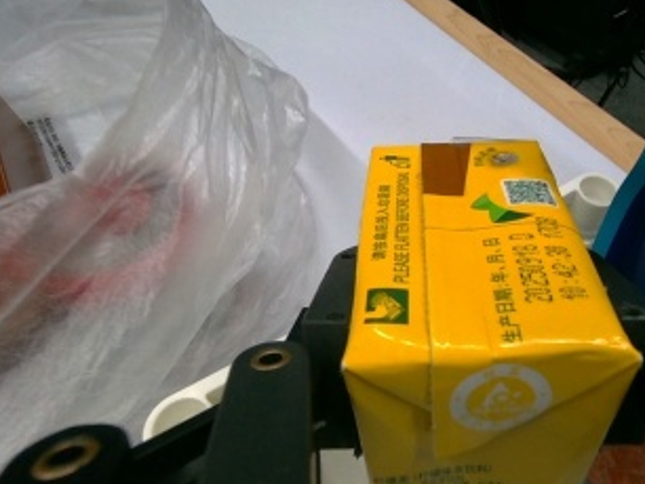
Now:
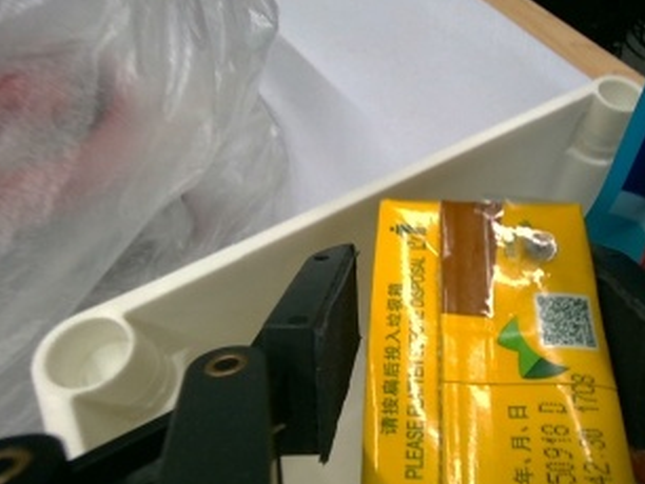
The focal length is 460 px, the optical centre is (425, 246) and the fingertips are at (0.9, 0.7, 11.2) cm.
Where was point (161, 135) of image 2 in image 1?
[224, 240]
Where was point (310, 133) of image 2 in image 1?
[334, 199]
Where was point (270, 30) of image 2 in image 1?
[303, 124]
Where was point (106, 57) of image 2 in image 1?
[188, 189]
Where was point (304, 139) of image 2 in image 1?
[329, 206]
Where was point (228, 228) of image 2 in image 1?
[268, 297]
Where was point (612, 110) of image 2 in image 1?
[591, 205]
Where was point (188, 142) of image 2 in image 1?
[243, 240]
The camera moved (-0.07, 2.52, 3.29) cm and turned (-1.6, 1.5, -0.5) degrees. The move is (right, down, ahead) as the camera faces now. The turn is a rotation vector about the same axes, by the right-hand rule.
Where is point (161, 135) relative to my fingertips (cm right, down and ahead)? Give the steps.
Match in image 1: (224, 240)
Lens distortion: small
With the camera's turn undone = (224, 240) rotated by (1.6, -1.5, 0.5) degrees = (209, 225)
Disparity in y = 225 - 135 = 90 px
Pixels from centre = 225 - 246 = -21 px
Depth = (focal length * move down - pixels from centre * move ahead) / disparity = (460 * 2.52 - (-21) * 3.29) / 90 = (1159.2 - (-69.09)) / 90 = 1228.29 / 90 = 13.6 cm
Right of the camera = (x - centre x) * depth / focal length = (161 - 425) * 13.6 / 460 = -7.8 cm
Down from the camera = (y - centre y) * depth / focal length = (135 - 246) * 13.6 / 460 = -3.3 cm
Offset = (right, down, depth) - fingertips = (-7.8, -3.3, 13.6) - (0.9, 0.7, 11.2) = (-8.7, -4.0, 2.4) cm
Between the fingers? no
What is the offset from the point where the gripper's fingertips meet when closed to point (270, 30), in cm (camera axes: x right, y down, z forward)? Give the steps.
Match in image 1: (303, 124)
Lens distortion: small
With the camera's turn undone = (303, 124) rotated by (1.6, -1.5, 0.5) degrees = (290, 108)
Disparity in y = 108 - 30 = 78 px
Pixels from centre = 108 - 246 = -138 px
Depth = (focal length * move down - pixels from centre * move ahead) / disparity = (460 * 2.52 - (-138) * 3.29) / 78 = (1159.2 - (-454.02)) / 78 = 1613.22 / 78 = 20.7 cm
Right of the camera = (x - centre x) * depth / focal length = (270 - 425) * 20.7 / 460 = -7.0 cm
Down from the camera = (y - centre y) * depth / focal length = (30 - 246) * 20.7 / 460 = -9.7 cm
Offset = (right, down, depth) - fingertips = (-7.0, -9.7, 20.7) - (0.9, 0.7, 11.2) = (-7.9, -10.4, 9.5) cm
Between the fingers? no
